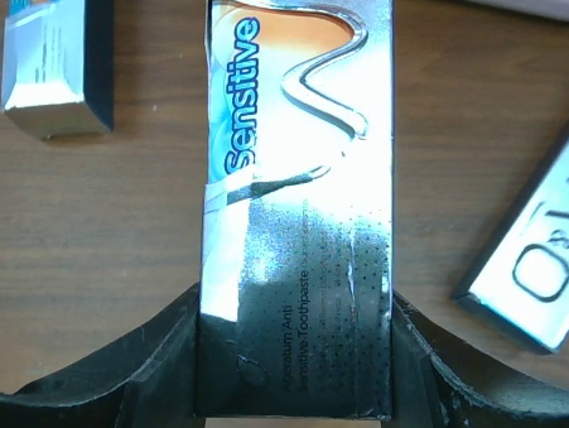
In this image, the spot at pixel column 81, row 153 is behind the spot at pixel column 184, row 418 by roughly 8 inches.
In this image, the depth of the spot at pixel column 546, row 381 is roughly 10 inches.
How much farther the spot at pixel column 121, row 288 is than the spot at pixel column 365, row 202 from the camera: 6 inches.
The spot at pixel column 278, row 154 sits 5 inches from the camera.
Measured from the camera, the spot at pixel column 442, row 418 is 3 inches away.
